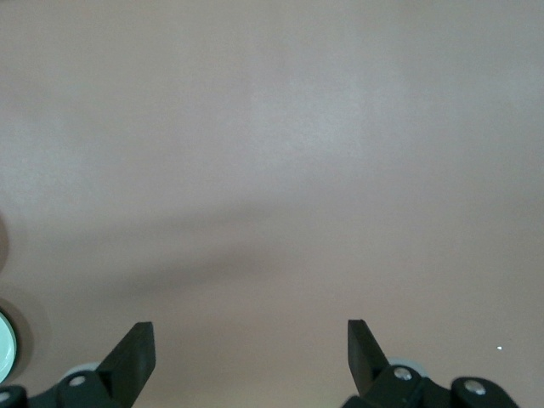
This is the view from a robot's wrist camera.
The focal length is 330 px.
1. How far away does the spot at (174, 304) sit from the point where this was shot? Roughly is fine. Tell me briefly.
The distance from the camera to the spot at (174, 304) is 0.63 m.
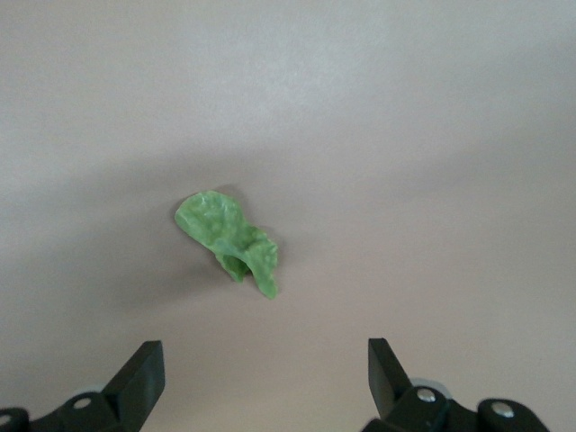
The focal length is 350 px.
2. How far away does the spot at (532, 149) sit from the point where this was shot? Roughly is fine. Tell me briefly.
The distance from the camera to the spot at (532, 149) is 0.39 m.
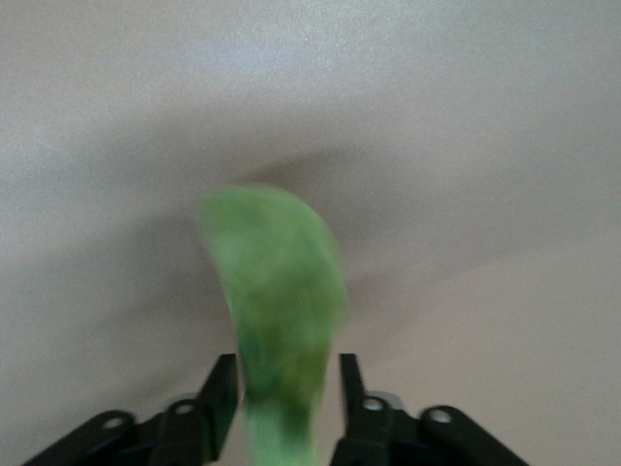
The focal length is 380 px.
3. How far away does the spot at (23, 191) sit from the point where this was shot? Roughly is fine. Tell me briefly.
The distance from the camera to the spot at (23, 191) is 0.17 m.
